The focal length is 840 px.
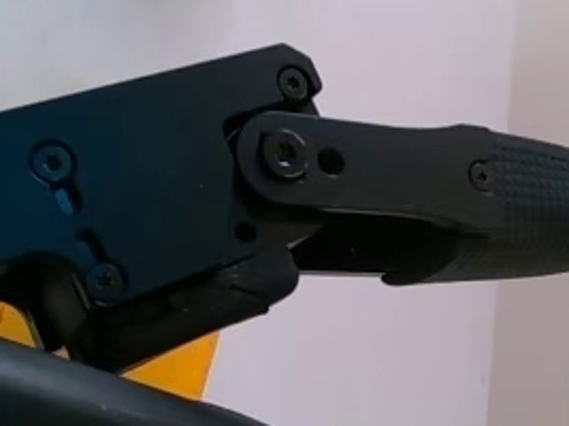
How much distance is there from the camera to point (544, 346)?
0.715 metres

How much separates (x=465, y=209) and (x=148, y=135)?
0.039 m

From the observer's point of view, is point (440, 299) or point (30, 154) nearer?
point (30, 154)

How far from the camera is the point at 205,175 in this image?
91 mm

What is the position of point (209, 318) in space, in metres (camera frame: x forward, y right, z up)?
(0.089, -0.008, -0.011)

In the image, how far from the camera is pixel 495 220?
103 millimetres

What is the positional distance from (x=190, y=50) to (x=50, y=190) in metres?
0.206

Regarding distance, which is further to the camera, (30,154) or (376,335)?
(376,335)

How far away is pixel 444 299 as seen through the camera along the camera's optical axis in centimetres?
49.0

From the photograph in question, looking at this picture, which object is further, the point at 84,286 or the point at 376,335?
the point at 376,335

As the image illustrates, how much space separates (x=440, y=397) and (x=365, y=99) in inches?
7.20

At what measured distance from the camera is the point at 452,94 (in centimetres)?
52.4

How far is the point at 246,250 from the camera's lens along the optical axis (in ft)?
0.296

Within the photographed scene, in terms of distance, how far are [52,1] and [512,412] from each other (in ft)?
1.937

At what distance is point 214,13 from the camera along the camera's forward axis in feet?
0.968

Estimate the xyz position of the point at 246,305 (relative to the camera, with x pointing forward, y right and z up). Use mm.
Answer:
(90, -4, -10)

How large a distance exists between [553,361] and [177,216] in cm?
67.8

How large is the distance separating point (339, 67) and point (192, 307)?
12.10 inches

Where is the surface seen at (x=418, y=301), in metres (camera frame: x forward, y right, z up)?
(0.455, 0.074, -0.049)

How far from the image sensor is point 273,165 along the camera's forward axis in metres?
0.091

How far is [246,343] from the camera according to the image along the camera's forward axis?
0.309m
